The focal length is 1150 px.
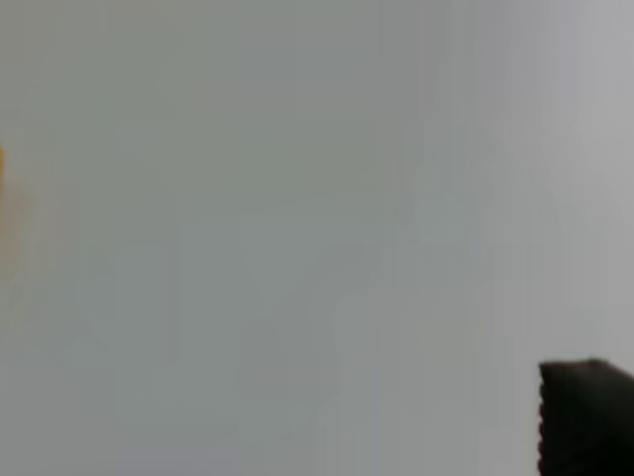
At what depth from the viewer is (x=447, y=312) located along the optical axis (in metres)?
0.429

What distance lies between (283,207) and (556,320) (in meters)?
0.114

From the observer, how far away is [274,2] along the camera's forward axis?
1.738ft

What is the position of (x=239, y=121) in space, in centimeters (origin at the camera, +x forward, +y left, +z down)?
(48.9, 3.3, -5.0)

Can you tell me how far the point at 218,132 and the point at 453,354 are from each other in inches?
5.58

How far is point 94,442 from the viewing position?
1.321 feet

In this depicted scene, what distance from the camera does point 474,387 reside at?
0.410 metres

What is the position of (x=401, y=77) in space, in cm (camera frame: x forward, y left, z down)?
(49.9, -3.7, -6.9)

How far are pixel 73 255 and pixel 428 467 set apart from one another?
0.162m

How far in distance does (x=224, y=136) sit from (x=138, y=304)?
8.9 centimetres

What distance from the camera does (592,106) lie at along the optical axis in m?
0.484

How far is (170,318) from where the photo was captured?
432mm

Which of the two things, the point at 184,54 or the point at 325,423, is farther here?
the point at 184,54

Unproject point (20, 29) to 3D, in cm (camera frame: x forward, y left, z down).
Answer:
(52.8, 13.8, -9.7)

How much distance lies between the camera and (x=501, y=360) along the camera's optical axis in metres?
0.417

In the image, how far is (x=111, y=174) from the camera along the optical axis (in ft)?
1.556

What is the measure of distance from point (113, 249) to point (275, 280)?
0.067 m

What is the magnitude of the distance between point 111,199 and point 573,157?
18.7cm

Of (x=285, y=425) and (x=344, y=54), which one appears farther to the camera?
(x=344, y=54)

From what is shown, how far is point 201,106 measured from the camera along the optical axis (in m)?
0.495

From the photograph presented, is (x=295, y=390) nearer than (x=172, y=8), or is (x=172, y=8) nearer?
(x=295, y=390)
